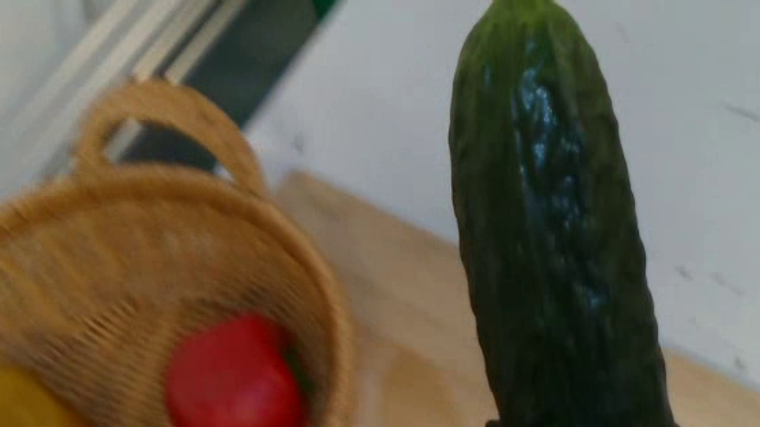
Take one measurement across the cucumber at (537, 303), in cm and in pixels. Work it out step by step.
True span: about 3.1 cm
Endpoints: (476, 316), (646, 281)
Apparent span = sqrt((646 - 476)^2 + (316 - 281)^2) = 174 px
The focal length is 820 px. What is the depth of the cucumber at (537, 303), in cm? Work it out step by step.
Depth = focal length * true span / apparent span = 820 * 3.1 / 174 = 14.6 cm
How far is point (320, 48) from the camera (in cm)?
59.0
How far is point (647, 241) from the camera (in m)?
0.490
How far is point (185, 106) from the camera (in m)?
0.426
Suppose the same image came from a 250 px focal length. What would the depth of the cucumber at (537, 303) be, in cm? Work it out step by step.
Depth = focal length * true span / apparent span = 250 * 3.1 / 174 = 4.5 cm
